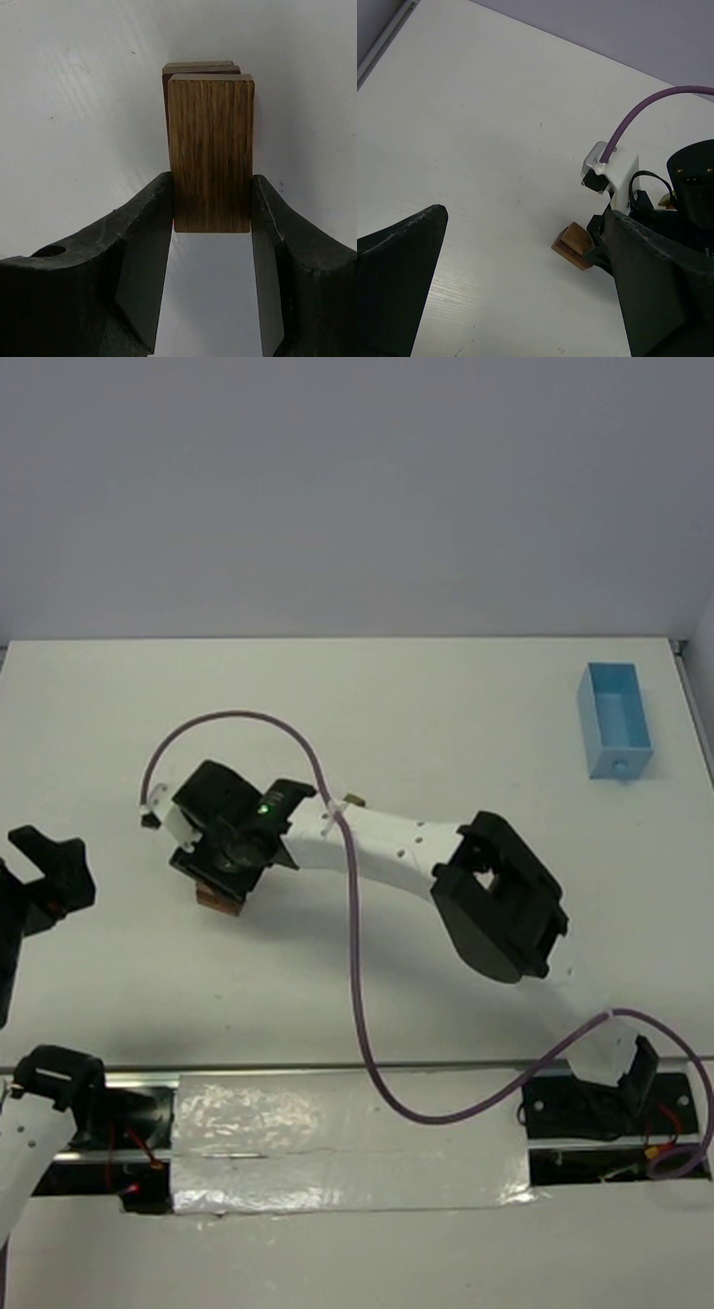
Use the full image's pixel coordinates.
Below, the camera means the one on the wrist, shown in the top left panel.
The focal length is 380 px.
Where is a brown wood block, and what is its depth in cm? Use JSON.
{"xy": [210, 152], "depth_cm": 13.3}
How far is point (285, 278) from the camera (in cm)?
6.2
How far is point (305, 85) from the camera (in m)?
0.171
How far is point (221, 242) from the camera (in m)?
0.198
